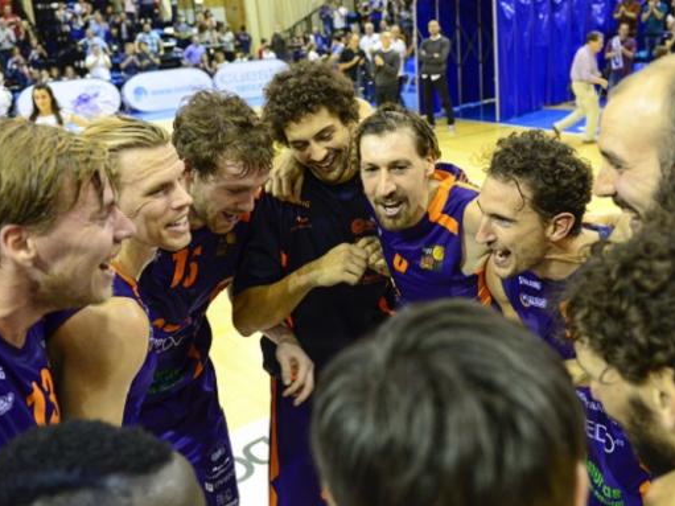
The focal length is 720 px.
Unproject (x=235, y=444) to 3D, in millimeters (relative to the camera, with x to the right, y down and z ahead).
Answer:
(-665, 1253, 4704)

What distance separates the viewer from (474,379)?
0.90 meters

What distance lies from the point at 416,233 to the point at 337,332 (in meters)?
0.72

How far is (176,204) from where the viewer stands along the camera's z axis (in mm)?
2538

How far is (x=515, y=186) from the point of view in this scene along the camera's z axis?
2645 millimetres

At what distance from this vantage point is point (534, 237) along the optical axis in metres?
2.60

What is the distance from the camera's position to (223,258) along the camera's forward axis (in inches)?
126

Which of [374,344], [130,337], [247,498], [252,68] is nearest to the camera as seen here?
[374,344]

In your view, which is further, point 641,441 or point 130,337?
point 130,337

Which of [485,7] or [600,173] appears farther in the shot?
[485,7]

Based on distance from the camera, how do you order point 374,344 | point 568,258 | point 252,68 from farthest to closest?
point 252,68
point 568,258
point 374,344

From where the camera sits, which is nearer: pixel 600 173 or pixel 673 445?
pixel 673 445

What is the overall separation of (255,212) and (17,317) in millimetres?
1639

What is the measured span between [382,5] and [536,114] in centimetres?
1242

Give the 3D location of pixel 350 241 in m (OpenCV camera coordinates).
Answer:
(0.06, -0.06, 3.44)

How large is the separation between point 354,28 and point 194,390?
74.4 feet

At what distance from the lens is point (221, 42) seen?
24111 millimetres

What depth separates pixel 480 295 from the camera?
3014mm

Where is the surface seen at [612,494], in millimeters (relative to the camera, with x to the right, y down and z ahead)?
(933, 821, 2426)

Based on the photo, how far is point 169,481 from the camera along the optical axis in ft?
3.47

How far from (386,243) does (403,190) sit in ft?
1.06

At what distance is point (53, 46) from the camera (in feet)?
73.9

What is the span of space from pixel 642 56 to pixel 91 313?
1871 centimetres
